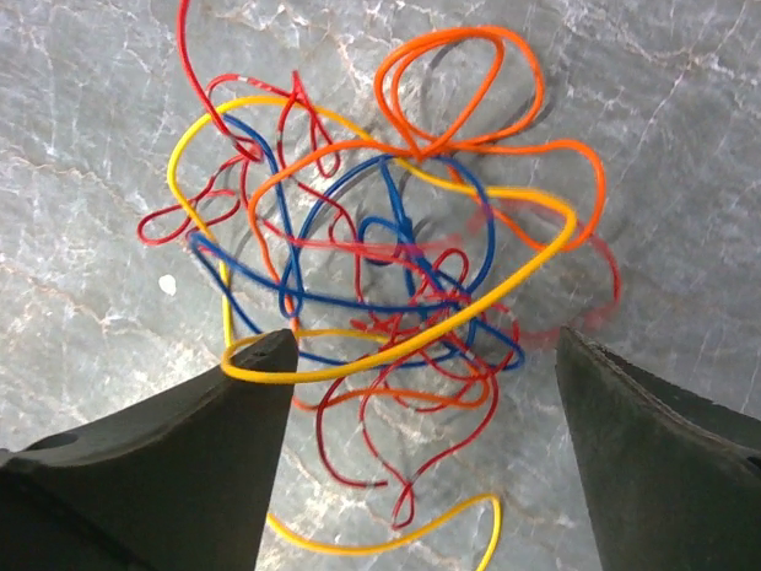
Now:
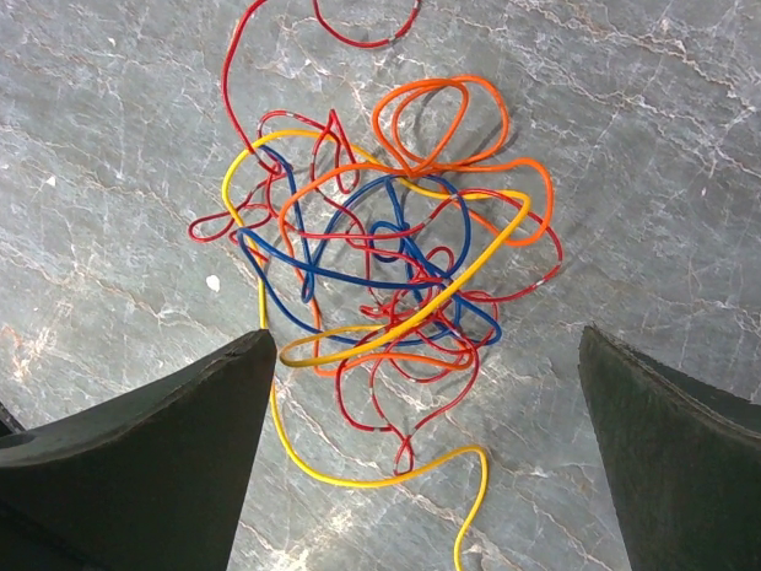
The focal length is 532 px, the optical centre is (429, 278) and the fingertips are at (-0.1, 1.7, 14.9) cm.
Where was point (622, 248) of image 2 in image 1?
[680, 252]
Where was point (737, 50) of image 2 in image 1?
out of view
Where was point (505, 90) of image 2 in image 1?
[536, 46]
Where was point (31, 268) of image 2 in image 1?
out of view
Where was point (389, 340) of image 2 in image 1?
[386, 362]
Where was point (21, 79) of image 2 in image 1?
out of view
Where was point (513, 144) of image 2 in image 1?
[545, 117]
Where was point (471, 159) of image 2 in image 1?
[491, 136]
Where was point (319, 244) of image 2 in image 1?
[297, 242]
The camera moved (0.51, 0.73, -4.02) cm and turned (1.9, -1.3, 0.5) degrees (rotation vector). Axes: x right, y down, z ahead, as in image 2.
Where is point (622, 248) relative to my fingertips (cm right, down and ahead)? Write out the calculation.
In image 1: (680, 252)
Lens distortion: small
Corrected for the turn = (680, 252) rotated by (-1.9, 1.3, -0.5) degrees = (694, 267)
Disparity in x = 694 - 622 = 72 px
Pixels from centre = 694 - 429 = 265 px
Depth = (focal length * move right - pixels from centre * move ahead) / disparity = (532 * 0.51 - 265 * (-4.02)) / 72 = (271.32 - (-1065.3)) / 72 = 1336.62 / 72 = 18.6 cm
Right of the camera = (x - centre x) * depth / focal length = (622 - 429) * 18.6 / 532 = 6.7 cm
Down from the camera = (y - centre y) * depth / focal length = (248 - 278) * 18.6 / 532 = -1.0 cm
From the fingertips = (right, down, depth) - fingertips = (6.7, -1.0, 18.6) - (-0.1, 1.7, 14.9) = (6.8, -2.7, 3.7) cm
If I closed now, would that point be between the fingertips? no
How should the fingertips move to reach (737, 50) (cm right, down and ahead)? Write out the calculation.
In image 1: out of view, so can't triangulate
Depth by eye: about 16.3 cm
Right of the camera = (x - centre x) * depth / focal length = (737 - 429) * 16.3 / 532 = 9.4 cm
Down from the camera = (y - centre y) * depth / focal length = (50 - 278) * 16.3 / 532 = -7.0 cm
From the fingertips = (right, down, depth) - fingertips = (9.4, -7.0, 16.3) - (-0.1, 1.7, 14.9) = (9.5, -8.7, 1.4) cm
If I closed now, would that point be between the fingertips? no
